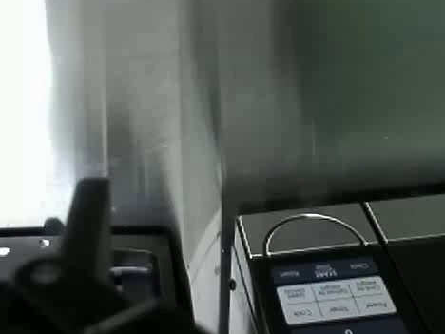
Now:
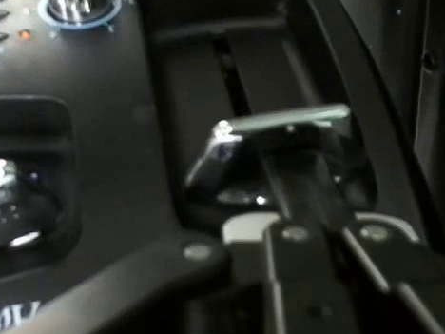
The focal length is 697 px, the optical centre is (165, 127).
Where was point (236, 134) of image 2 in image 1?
out of view
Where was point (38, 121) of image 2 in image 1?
hidden
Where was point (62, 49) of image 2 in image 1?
hidden
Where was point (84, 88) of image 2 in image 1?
hidden
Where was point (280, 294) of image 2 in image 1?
on the gripper
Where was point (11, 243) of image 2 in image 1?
out of view
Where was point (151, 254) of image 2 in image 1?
on the gripper
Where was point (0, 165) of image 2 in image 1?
out of view
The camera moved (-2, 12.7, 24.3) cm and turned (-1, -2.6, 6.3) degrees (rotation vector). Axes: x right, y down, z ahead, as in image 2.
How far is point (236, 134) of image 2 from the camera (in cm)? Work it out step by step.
Match in image 1: out of view, so can't triangulate
Estimated depth ≈ 15.9 cm
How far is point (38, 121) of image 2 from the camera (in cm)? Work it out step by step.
Match in image 1: hidden, so can't triangulate
Estimated depth ≈ 19.2 cm
